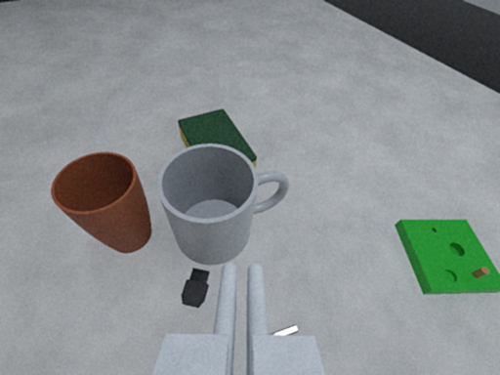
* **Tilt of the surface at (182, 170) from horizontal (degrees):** 90
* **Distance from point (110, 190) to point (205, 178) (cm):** 8.7
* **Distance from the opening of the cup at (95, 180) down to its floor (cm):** 8.6
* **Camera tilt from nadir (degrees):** 37
